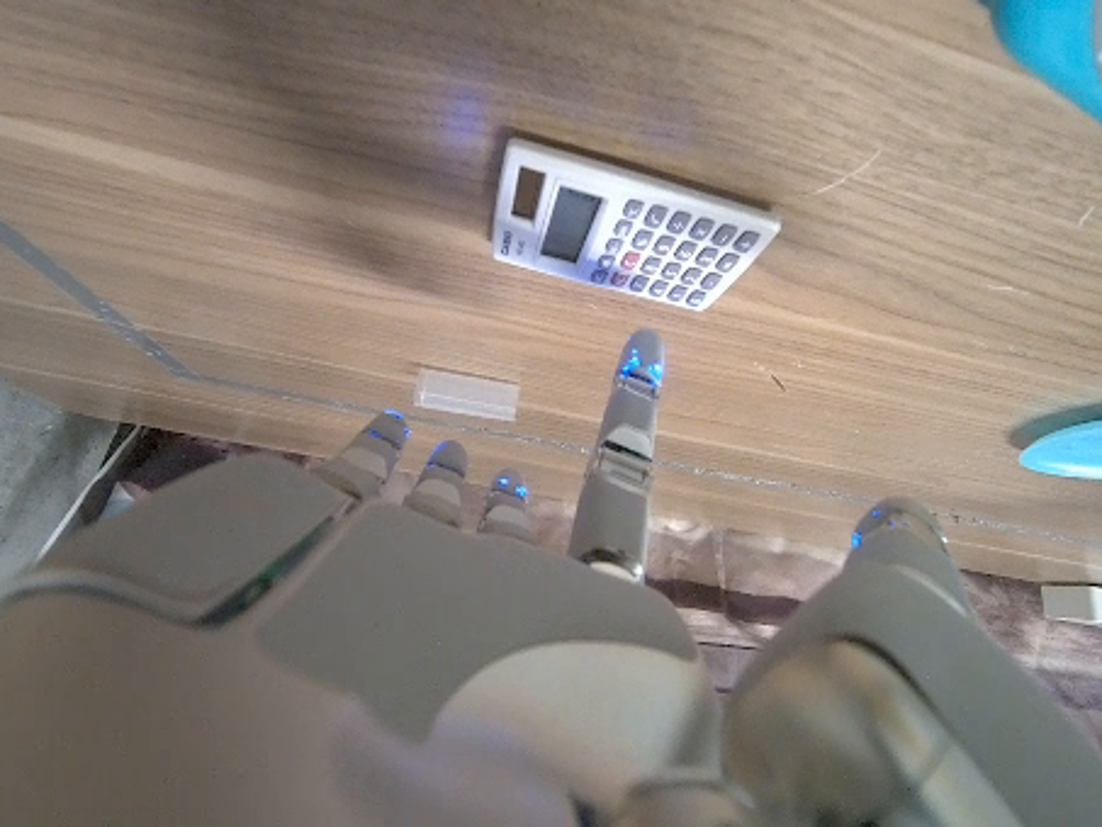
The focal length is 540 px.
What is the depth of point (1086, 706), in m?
0.77
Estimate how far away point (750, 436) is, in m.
0.37
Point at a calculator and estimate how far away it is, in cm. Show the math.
Pixel: (604, 227)
Endpoints: (496, 196), (747, 264)
Size in pixels = √((747 − 496)² + (264 − 196)²) = 260 px
Real size ≈ 8.3 cm
Depth = focal length × real size / size in pixels = 540 × 8.3 / 260 = 17.2 cm
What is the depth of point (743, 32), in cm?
11.8
